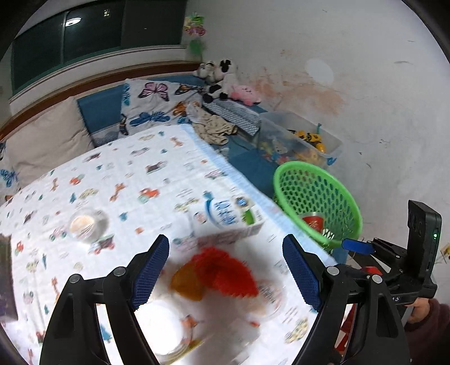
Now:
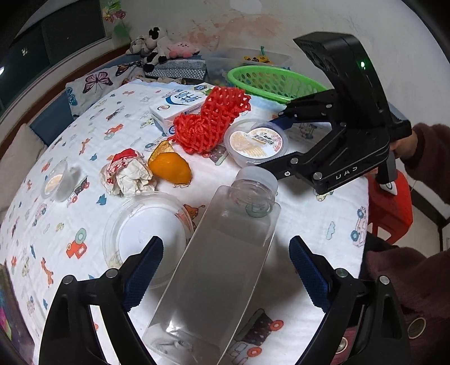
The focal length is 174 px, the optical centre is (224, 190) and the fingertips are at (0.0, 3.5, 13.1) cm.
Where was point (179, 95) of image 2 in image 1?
[219, 205]
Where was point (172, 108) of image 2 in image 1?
[208, 225]
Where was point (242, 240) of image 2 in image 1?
[218, 362]
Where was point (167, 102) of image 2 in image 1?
[206, 209]
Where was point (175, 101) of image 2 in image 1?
[213, 213]
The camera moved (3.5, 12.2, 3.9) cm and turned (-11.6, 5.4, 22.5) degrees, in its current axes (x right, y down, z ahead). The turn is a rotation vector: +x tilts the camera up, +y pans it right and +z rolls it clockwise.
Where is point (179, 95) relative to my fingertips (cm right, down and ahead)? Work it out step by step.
Match in image 1: (219, 205)
Lens distortion: too large to triangulate
Depth by eye ≈ 23.2 cm
Right of the camera ≈ -6.9 cm
Down from the camera ≈ -14.7 cm
From the fingertips = (right, down, depth) − fingertips = (-6.9, -14.7, 23.2) − (0.0, 3.5, 13.1) = (-6.9, -18.2, 10.1) cm
Would closing now pinch that exact spot? no
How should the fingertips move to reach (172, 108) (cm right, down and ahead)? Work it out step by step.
Match in image 1: (208, 225)
Lens distortion: too large to triangulate
Depth by eye ≈ 20.7 cm
Right of the camera ≈ -6.9 cm
Down from the camera ≈ -11.1 cm
From the fingertips = (right, down, depth) − fingertips = (-6.9, -11.1, 20.7) − (0.0, 3.5, 13.1) = (-6.9, -14.6, 7.6) cm
Would closing now pinch that exact spot? no
